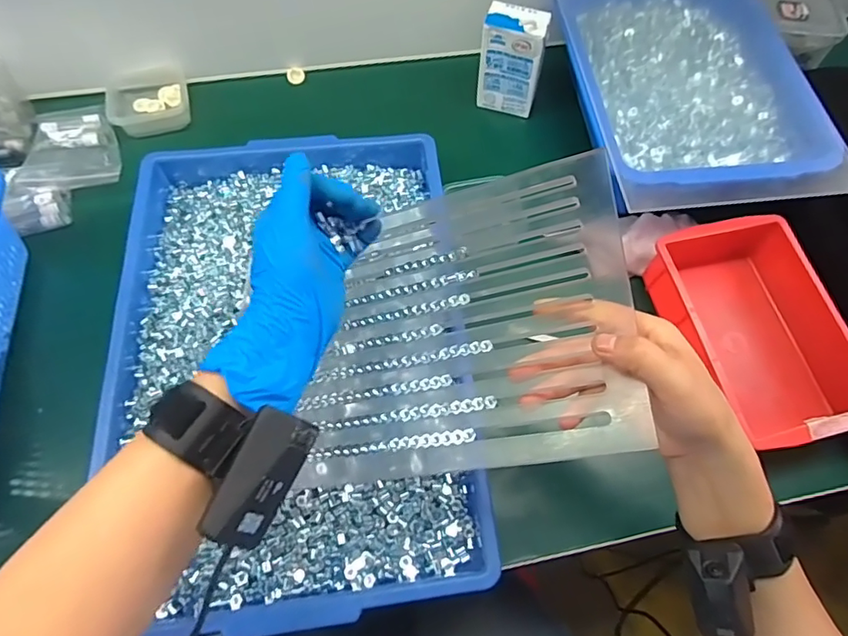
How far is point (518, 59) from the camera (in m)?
0.564
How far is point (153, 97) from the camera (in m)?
0.573
